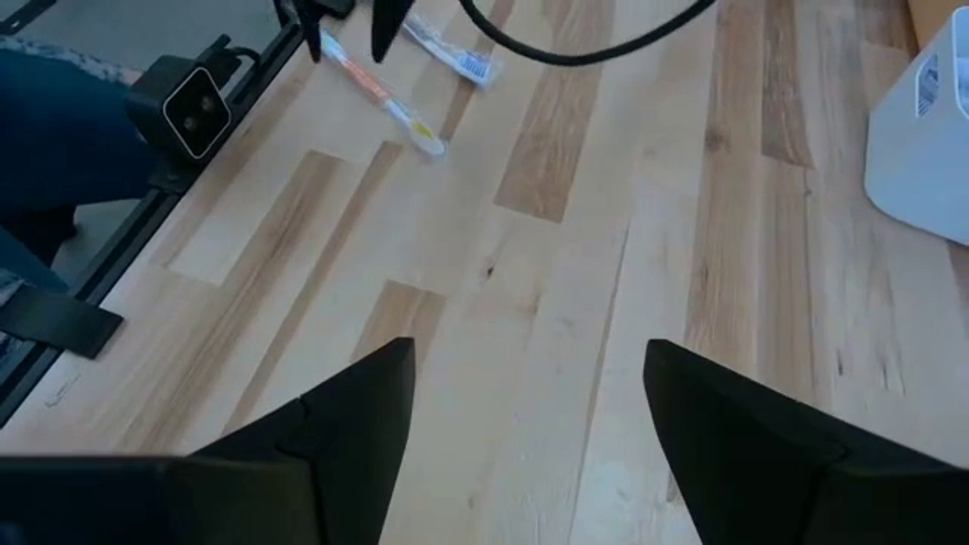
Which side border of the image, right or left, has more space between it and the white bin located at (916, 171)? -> left
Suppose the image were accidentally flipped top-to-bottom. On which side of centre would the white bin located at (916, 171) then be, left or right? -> right
